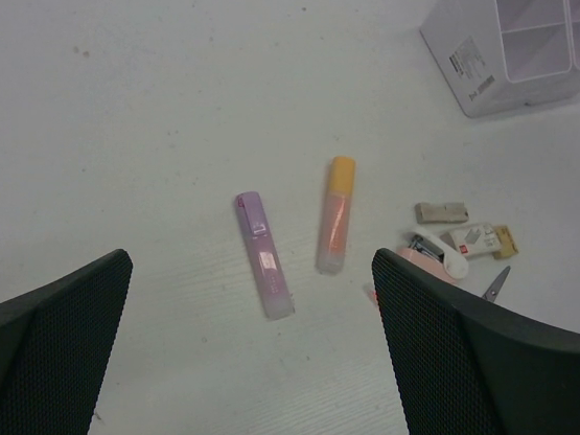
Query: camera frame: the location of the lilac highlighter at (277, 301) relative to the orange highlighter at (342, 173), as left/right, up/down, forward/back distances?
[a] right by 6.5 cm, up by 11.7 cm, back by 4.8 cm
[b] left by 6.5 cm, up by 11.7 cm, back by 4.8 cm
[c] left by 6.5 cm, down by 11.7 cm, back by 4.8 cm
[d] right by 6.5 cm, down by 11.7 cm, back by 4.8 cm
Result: [c] left by 6.5 cm, down by 11.7 cm, back by 4.8 cm
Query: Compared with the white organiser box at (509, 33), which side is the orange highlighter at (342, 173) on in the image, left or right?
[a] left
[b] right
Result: [a] left
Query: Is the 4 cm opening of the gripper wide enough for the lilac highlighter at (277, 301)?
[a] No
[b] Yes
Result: [b] Yes
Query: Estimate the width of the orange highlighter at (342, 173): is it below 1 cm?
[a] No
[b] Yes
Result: [a] No
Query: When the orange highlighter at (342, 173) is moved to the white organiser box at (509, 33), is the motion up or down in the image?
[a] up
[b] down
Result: [a] up
